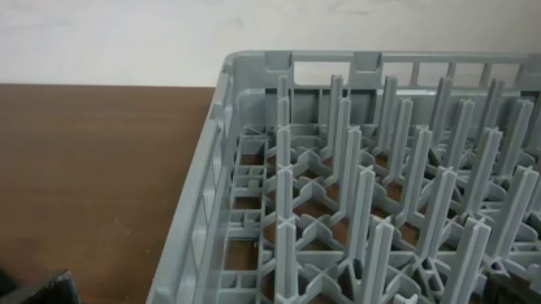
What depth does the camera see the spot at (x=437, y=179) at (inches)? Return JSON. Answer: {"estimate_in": 11.1}
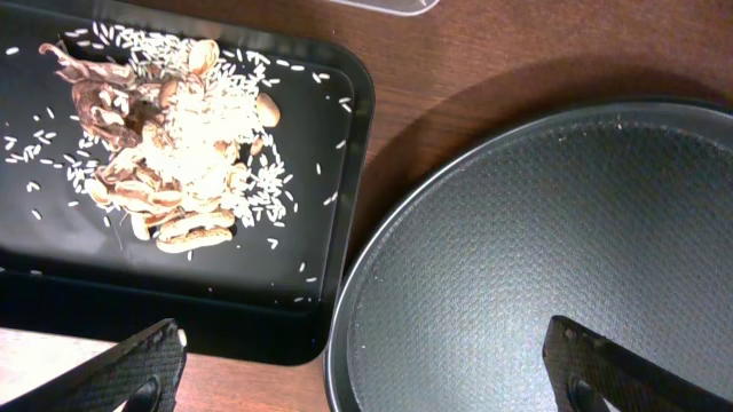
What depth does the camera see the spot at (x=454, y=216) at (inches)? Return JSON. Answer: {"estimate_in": 9.6}
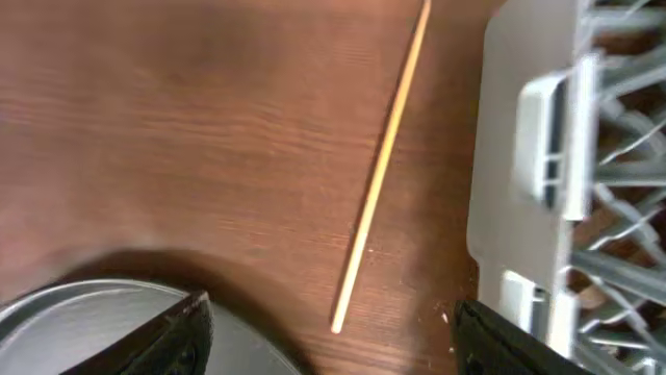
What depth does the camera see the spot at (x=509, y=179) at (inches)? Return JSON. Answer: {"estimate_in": 7.2}
